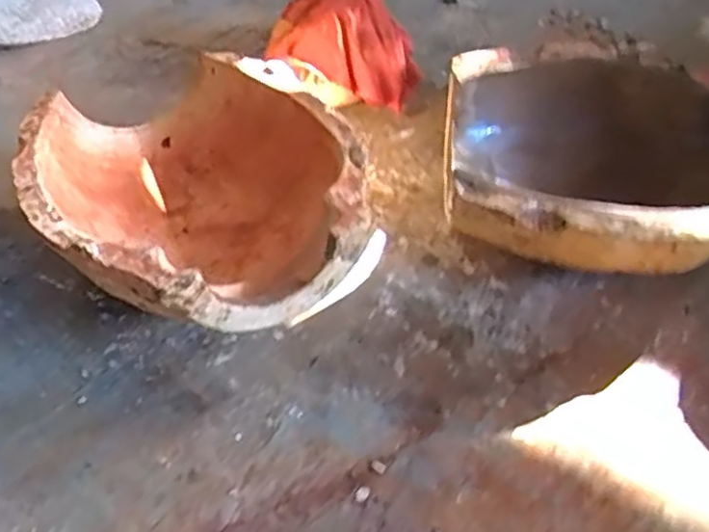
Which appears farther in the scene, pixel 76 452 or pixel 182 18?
pixel 182 18

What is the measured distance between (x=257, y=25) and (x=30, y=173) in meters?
0.523

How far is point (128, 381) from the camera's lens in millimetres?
625

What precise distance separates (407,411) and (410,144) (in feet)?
1.240

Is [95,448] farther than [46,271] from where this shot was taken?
No

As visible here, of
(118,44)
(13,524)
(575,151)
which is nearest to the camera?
(13,524)

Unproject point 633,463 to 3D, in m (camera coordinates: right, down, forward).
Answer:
(0.252, 0.178, 0.601)

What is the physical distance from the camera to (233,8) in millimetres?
1062

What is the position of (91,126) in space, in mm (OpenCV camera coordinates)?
(-276, -146, 729)

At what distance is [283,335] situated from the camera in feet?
2.164

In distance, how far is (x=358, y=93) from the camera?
0.847 metres

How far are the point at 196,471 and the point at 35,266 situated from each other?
0.291 metres

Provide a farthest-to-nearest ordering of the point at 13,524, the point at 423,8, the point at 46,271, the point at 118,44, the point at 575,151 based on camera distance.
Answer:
the point at 423,8, the point at 118,44, the point at 575,151, the point at 46,271, the point at 13,524

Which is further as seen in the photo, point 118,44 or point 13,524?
point 118,44

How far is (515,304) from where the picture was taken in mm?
693

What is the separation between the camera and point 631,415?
0.608 meters

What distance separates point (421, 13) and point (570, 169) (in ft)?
1.721

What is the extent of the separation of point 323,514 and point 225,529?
76 mm

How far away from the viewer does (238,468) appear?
573 millimetres

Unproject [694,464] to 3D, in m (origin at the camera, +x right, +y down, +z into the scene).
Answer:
(0.298, 0.174, 0.581)

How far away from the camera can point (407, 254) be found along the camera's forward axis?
2.401 feet

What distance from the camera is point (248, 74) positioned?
0.731 m

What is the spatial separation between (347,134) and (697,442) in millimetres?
421
